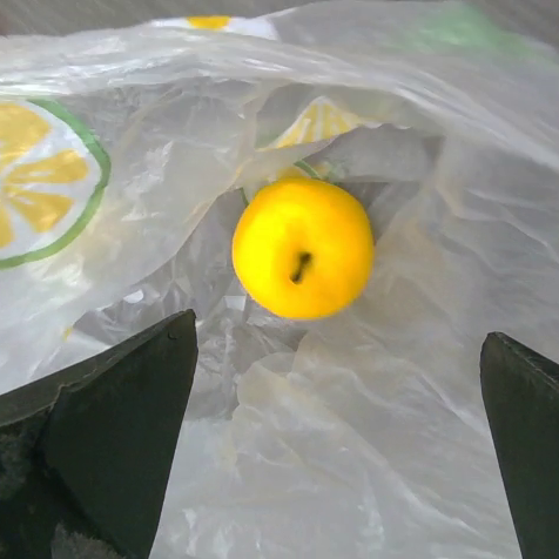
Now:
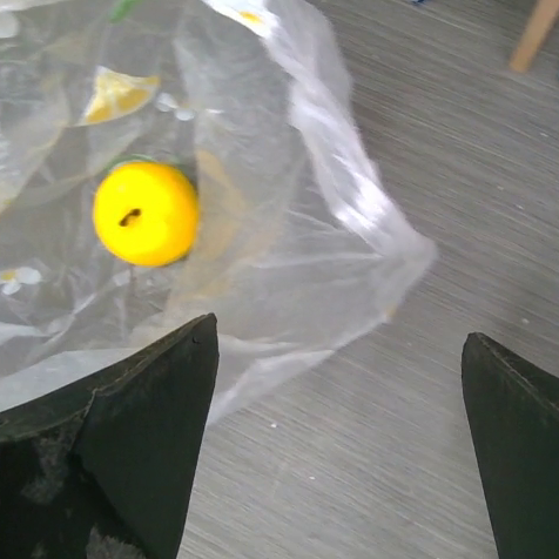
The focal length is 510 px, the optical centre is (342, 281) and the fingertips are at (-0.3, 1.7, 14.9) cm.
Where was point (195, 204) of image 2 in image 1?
[371, 249]
